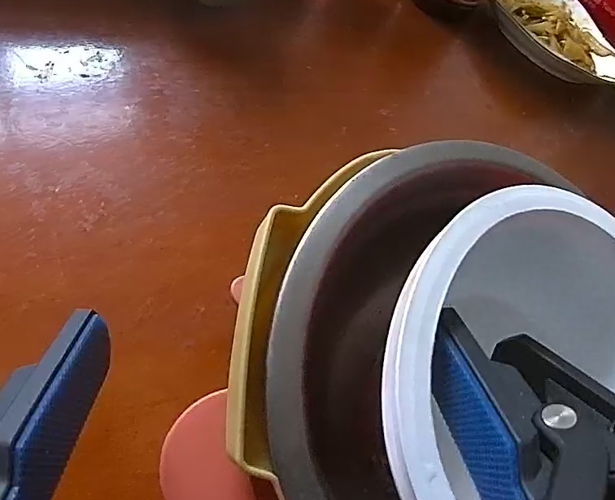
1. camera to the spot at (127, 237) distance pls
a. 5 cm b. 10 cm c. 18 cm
c
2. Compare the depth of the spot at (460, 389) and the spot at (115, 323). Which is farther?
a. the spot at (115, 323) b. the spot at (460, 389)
a
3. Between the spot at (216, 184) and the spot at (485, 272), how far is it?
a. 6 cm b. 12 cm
b
